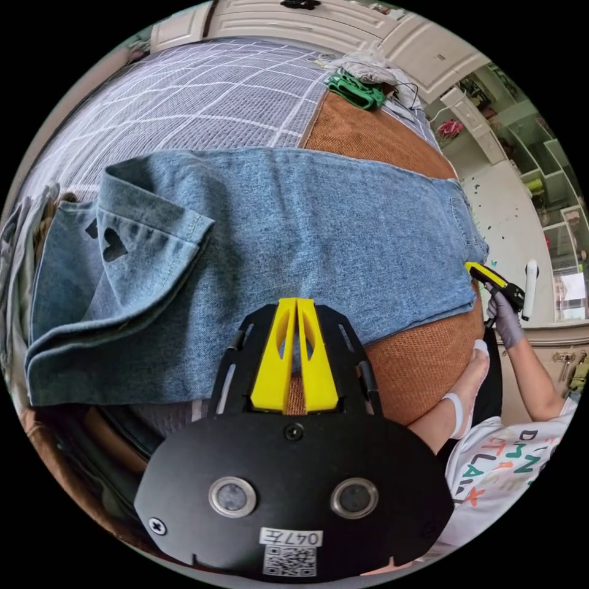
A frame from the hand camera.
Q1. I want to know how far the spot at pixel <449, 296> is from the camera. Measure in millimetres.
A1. 479

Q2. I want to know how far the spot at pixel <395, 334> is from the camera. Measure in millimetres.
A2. 410

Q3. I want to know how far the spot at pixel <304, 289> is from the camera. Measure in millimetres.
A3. 334

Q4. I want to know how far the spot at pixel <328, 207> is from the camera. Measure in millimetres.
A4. 370

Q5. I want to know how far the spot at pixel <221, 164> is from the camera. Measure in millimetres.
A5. 310

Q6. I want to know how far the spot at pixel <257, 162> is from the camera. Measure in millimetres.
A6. 334

